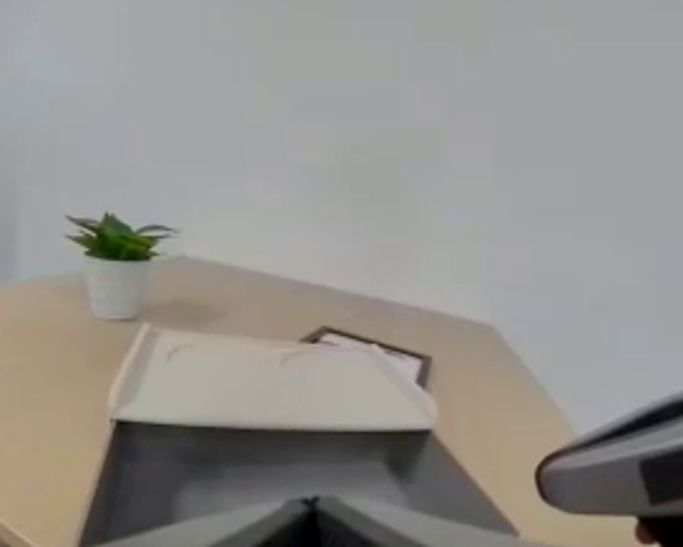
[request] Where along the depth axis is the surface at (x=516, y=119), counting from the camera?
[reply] approx. 40 inches
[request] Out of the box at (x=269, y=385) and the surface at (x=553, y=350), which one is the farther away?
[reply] the surface at (x=553, y=350)
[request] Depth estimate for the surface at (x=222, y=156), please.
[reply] approx. 45 inches
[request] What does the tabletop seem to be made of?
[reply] It seems to be made of light wood or a wood-look laminate.
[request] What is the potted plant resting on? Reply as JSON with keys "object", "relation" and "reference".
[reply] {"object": "potted plant", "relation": "on", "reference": "table"}
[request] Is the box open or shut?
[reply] The box is open.
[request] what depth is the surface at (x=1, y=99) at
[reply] approx. 51 inches
